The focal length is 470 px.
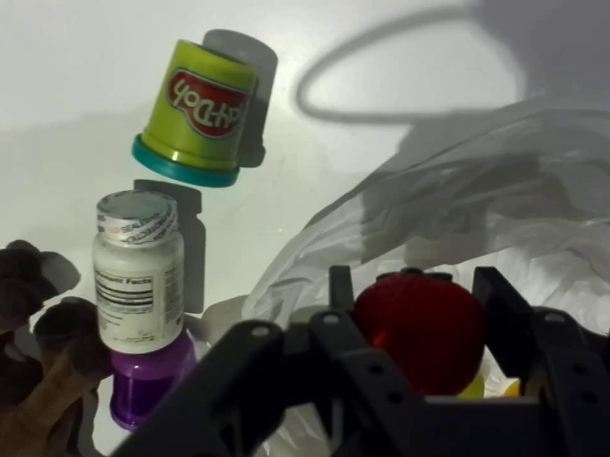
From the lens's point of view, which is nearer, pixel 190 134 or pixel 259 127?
pixel 190 134

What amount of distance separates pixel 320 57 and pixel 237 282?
142mm

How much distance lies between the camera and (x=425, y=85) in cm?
22.1

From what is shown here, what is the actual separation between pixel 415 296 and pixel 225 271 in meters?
0.165

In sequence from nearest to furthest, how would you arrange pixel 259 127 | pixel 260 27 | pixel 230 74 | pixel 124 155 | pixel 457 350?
pixel 457 350 → pixel 230 74 → pixel 260 27 → pixel 259 127 → pixel 124 155

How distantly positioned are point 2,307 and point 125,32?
0.561 ft

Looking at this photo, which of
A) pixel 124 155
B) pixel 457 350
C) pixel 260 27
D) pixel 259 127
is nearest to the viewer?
pixel 457 350

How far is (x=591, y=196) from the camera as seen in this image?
0.201 metres

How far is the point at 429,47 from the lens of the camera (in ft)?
0.701

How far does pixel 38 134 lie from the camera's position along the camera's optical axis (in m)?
0.275

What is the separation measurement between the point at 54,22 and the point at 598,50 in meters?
0.263

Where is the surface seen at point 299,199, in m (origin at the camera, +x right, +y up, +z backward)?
(-0.003, 0.016, -0.258)

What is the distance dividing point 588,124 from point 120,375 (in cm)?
28.0

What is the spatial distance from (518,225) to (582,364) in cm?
13.2

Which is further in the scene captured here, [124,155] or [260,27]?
[124,155]

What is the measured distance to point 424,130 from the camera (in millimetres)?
230

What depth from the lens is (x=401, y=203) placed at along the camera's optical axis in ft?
0.752

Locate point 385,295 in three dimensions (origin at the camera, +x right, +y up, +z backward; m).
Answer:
(0.026, -0.021, -0.147)

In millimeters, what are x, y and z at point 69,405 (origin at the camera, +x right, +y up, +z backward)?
(-152, -115, -311)

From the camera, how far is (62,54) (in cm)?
25.2

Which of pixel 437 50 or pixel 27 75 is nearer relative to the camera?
pixel 437 50

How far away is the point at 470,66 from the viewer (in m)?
0.214

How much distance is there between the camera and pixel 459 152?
0.732 ft
